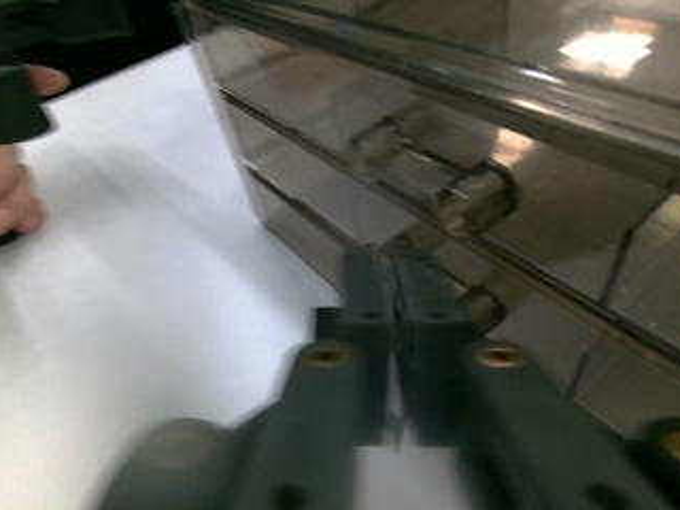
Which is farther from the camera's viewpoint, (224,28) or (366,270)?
(224,28)

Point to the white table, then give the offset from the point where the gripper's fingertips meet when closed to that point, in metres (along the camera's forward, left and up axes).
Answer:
[83,351], offset (0.076, 0.114, -0.033)

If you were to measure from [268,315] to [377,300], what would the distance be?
111 mm

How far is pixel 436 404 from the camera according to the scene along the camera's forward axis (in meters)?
0.073

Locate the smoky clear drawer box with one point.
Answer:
[574, 160]

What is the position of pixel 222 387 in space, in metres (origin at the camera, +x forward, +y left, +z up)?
(0.165, 0.042, -0.047)

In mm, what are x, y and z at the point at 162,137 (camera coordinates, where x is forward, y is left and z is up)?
(301, 116, 77)

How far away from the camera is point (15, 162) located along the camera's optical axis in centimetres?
23.5

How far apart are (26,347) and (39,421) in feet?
0.135

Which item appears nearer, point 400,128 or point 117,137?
point 400,128

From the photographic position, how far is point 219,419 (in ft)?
0.509

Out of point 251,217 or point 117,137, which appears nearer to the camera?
point 251,217

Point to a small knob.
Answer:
(481, 307)

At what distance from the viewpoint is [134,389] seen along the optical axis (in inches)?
6.71

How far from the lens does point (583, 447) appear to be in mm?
47

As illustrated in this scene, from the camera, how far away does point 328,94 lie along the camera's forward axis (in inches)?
3.79

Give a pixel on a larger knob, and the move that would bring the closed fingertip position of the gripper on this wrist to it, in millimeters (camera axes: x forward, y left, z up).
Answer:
(472, 196), offset (-40, -11, 16)

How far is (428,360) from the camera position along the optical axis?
0.234 feet

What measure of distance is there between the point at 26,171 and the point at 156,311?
0.125 metres

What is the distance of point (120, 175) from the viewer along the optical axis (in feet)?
0.915

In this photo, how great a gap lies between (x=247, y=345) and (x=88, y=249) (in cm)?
11.6
